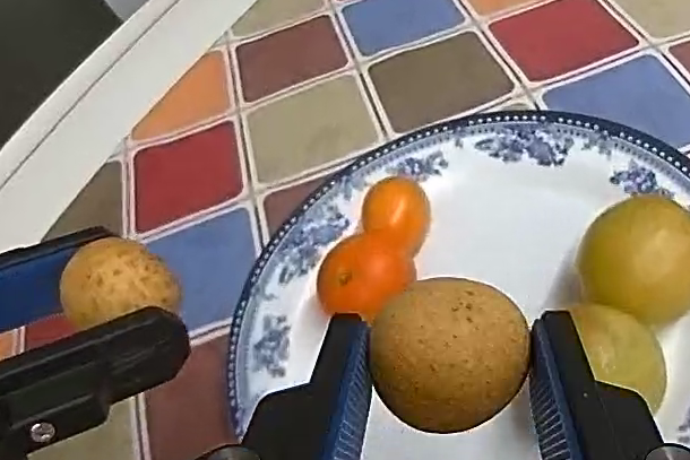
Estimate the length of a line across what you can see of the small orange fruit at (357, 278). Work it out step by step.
Real size ≈ 3.8 cm
Opposite edges: (325, 309), (396, 241)
Size in the image = √((396 - 325)² + (309 - 241)²) = 98 px
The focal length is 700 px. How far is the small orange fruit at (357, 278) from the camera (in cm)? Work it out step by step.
Depth = focal length × real size / size in the image = 700 × 3.8 / 98 = 27.1 cm
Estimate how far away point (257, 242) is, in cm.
32.8
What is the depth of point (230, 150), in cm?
38.0
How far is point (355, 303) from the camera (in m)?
0.256
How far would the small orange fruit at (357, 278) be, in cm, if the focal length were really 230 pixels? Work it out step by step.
Depth = focal length × real size / size in the image = 230 × 3.8 / 98 = 8.9 cm
